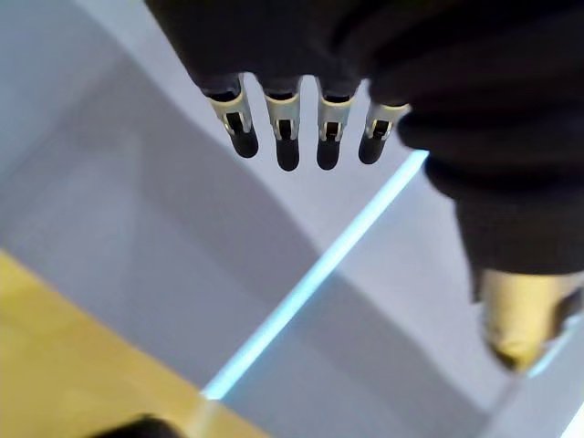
Q1. What distance is pixel (203, 123) from the camera at?
[A] 58 centimetres [B] 147 centimetres [C] 92 centimetres
A1. A

Q2. What's the camera depth reading for pixel (171, 78)?
[A] 119 centimetres [B] 56 centimetres [C] 26 centimetres [D] 12 centimetres
A2. B

Q3. Quick check: how far is pixel (158, 46) from pixel (171, 78)?
[A] 13 centimetres [B] 6 centimetres
A3. B

Q4. Need depth of pixel (229, 278) from the camera.
[A] 175 centimetres [B] 36 centimetres [C] 103 centimetres [D] 61 centimetres
A4. D

Q5. What's the camera's distance to pixel (158, 46)?
[A] 55 centimetres [B] 25 centimetres [C] 121 centimetres
A5. A

